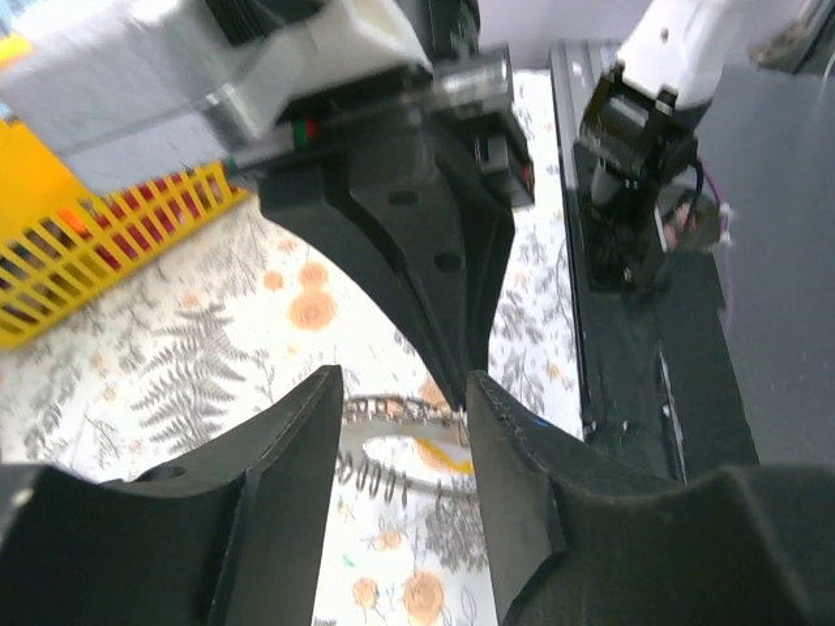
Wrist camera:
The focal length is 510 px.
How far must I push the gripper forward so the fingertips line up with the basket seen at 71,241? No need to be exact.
25 cm
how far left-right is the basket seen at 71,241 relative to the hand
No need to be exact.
29 cm to the left
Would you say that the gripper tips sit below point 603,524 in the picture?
no
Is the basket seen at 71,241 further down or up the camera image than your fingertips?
up
